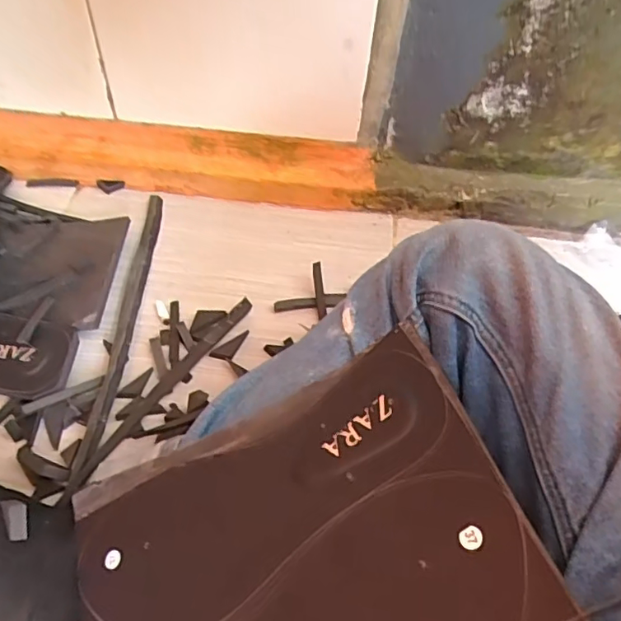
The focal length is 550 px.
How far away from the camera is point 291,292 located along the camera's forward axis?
0.60m

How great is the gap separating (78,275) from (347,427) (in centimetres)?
37.7

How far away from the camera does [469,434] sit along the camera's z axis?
27.7cm

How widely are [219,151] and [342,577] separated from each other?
555 mm

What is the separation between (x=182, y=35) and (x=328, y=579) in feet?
2.96

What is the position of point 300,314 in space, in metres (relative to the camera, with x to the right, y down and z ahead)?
(-0.011, 0.004, 0.579)

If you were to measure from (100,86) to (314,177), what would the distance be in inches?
10.50

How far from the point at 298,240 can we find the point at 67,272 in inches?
10.13

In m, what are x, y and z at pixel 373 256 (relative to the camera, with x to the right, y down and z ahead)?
(0.074, -0.064, 0.650)

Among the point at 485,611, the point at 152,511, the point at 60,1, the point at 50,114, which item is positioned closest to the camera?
the point at 485,611

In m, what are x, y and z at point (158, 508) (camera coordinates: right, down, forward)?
(-0.095, 0.124, 0.345)

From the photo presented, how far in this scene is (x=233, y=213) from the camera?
677 mm

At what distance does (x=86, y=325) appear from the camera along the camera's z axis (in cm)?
53.0

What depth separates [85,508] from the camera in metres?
0.37

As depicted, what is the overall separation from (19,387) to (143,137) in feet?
1.16

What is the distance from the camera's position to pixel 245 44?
2.837 ft

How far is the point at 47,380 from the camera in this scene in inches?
19.25

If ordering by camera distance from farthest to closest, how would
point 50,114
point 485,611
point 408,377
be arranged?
point 50,114
point 408,377
point 485,611

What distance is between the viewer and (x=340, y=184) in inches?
27.09

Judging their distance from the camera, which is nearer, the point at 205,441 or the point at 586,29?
the point at 205,441

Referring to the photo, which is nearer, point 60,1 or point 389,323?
point 389,323

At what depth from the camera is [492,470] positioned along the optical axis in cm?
26.3

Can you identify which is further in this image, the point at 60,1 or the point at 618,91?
the point at 618,91
